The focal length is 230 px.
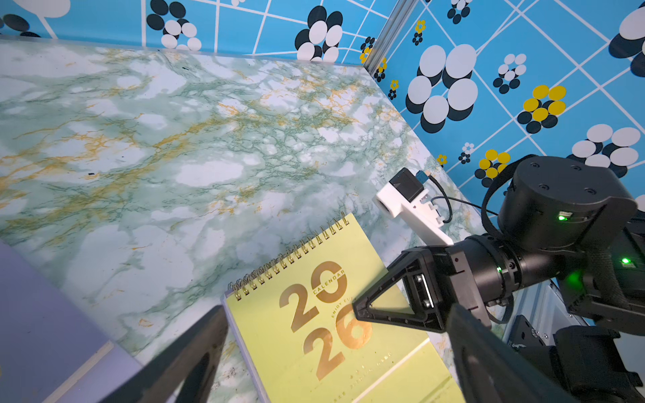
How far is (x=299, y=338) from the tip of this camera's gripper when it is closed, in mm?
149

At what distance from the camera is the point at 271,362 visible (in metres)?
0.209

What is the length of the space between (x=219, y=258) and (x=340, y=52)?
2.137 ft

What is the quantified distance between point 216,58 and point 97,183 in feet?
1.007

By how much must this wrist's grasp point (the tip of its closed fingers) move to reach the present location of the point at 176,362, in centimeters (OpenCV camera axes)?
(-4.7, -0.2, -2.8)

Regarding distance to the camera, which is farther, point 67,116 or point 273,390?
point 67,116

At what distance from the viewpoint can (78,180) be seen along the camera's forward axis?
24.8 centimetres

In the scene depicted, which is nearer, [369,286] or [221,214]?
[369,286]

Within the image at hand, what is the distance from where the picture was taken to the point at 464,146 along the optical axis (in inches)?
26.27

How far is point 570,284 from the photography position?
20.8cm

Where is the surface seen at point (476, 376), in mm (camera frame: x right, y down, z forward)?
(50, 62, 79)

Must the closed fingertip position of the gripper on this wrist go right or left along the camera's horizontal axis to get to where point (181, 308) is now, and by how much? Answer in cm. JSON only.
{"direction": "left", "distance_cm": 15.7}

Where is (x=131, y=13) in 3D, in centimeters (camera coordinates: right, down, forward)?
(-33.2, -26.9, 36.7)

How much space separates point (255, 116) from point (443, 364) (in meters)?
0.425

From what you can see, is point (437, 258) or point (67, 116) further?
point (67, 116)

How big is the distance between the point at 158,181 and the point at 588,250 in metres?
0.446

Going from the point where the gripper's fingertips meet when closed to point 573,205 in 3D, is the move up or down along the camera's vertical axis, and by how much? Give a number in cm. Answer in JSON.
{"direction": "up", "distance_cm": 3.9}

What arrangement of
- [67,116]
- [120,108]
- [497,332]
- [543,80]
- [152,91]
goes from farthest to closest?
[543,80], [497,332], [152,91], [120,108], [67,116]

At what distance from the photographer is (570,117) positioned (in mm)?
496

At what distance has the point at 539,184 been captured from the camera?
0.586ft

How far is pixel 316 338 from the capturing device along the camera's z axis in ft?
0.707

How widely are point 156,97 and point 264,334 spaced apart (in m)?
0.356

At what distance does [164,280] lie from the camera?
239mm

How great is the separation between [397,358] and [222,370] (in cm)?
17.2

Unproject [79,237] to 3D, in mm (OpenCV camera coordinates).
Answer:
(-254, 45, 225)

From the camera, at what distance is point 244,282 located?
0.247 meters

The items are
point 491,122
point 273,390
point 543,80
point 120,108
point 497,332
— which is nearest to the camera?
point 273,390
